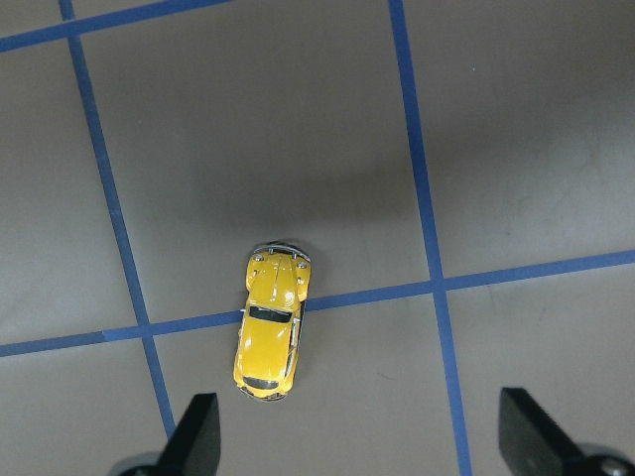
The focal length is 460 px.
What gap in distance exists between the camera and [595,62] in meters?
0.322

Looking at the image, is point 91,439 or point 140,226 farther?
point 91,439

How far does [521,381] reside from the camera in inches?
14.30

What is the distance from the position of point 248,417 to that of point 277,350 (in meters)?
0.089

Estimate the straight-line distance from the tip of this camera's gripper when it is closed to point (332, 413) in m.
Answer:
0.234

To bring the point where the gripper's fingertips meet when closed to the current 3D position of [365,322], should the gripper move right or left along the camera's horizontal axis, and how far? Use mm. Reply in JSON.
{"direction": "right", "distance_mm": 24}

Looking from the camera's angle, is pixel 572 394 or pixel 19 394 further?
pixel 19 394

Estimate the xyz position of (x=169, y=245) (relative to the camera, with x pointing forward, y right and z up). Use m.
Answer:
(0.364, -0.119, -0.005)

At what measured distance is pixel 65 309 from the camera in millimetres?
379

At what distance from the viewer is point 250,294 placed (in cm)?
34.0

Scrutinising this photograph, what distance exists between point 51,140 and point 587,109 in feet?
1.317

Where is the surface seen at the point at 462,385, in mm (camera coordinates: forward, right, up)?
(367, 114, -116)

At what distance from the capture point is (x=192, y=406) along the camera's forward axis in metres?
0.136

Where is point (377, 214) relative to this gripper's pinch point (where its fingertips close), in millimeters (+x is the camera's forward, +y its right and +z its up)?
(190, 31, 77)

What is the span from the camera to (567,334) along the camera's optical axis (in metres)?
0.355

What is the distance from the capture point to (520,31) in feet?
1.059

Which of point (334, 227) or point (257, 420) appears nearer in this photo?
point (334, 227)

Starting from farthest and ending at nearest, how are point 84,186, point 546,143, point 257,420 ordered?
point 257,420
point 84,186
point 546,143

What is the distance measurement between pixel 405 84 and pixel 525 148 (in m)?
0.099

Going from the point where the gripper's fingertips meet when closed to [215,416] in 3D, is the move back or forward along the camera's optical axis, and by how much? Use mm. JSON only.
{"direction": "back", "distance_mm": 19}

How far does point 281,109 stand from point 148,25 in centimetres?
11.5

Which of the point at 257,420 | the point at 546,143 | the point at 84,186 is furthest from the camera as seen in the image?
the point at 257,420

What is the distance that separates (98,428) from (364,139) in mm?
330

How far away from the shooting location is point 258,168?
1.148 feet

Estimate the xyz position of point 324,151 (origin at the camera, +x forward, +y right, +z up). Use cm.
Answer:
(34.4, 0.4, 6.6)

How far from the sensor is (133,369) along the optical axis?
0.384m

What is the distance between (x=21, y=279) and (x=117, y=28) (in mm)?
215
